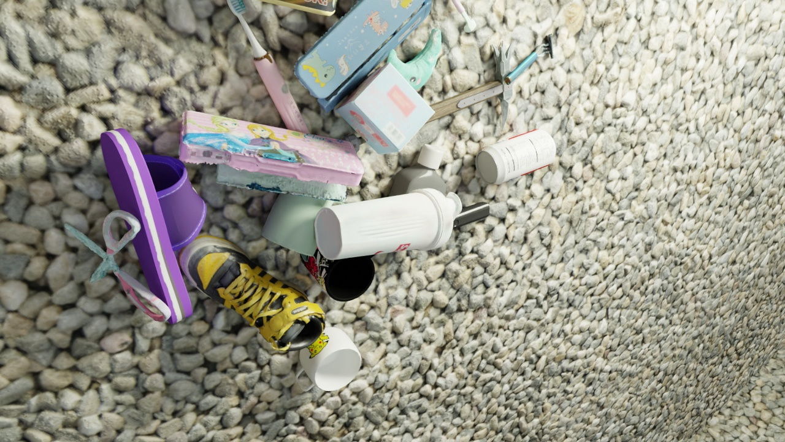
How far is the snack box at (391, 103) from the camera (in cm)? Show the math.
Opposite edges: (359, 86), (411, 139)
True size parallel to the image plane ≈ 10.3 cm
Size in the image = √((411 - 359)² + (139 - 86)²) = 74 px
Focal length ≈ 560 px
Distance from the camera = focal length · true size / size in the image = 560 · 10.3 / 74 = 77.9 cm
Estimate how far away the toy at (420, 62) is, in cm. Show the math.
Opposite edges: (440, 30), (398, 72)
True size parallel to the image plane ≈ 8.6 cm
Size in the image = √((440 - 398)² + (72 - 30)²) = 59 px
Distance from the camera = focal length · true size / size in the image = 560 · 8.6 / 59 = 81.6 cm
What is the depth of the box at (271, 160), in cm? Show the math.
Opposite edges: (179, 142), (362, 177)
True size parallel to the image plane ≈ 24.2 cm
Size in the image = √((362 - 179)² + (177 - 142)²) = 186 px
Distance from the camera = focal length · true size / size in the image = 560 · 24.2 / 186 = 72.9 cm
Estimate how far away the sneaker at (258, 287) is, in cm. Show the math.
Opposite edges: (189, 244), (315, 341)
True size parallel to the image plane ≈ 22.9 cm
Size in the image = √((315 - 189)² + (341 - 244)²) = 159 px
Distance from the camera = focal length · true size / size in the image = 560 · 22.9 / 159 = 80.7 cm
